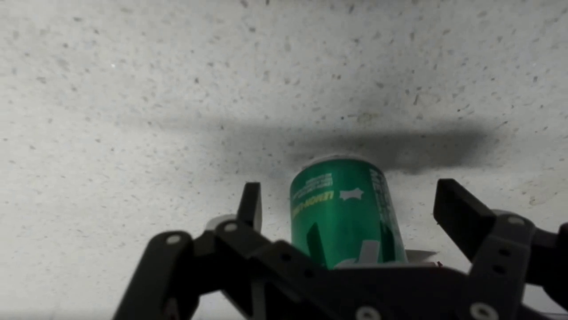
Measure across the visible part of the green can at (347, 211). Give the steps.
Real size: about 5.4 cm
Opposite edges: (289, 216), (393, 208)
Size in pixels = sqrt((393 - 289)^2 + (216 - 208)^2) = 104 px
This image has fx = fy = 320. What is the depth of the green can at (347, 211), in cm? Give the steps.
Distance from the camera = focal length * real size / size in pixels = 320 * 5.4 / 104 = 16.6 cm
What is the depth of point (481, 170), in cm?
19.4
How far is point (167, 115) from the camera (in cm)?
15.4
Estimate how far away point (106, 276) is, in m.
0.307
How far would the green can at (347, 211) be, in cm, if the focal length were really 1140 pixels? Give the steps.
Distance from the camera = focal length * real size / size in pixels = 1140 * 5.4 / 104 = 59.2 cm
